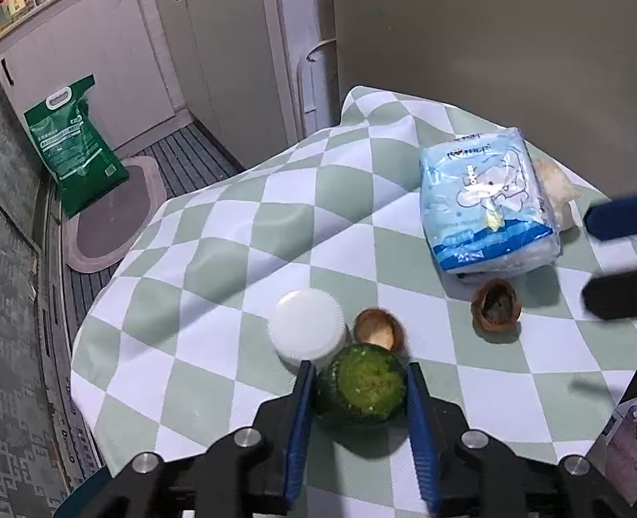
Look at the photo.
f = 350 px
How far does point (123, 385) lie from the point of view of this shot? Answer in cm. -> about 12.6 centimeters
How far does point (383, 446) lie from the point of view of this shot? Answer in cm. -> about 10.6 centimeters
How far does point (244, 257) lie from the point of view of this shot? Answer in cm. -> about 15.6 centimeters
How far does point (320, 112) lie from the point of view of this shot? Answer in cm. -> about 50.5 centimeters
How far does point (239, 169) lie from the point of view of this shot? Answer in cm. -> about 97.1 centimeters
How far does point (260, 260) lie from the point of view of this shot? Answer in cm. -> about 15.6 centimeters
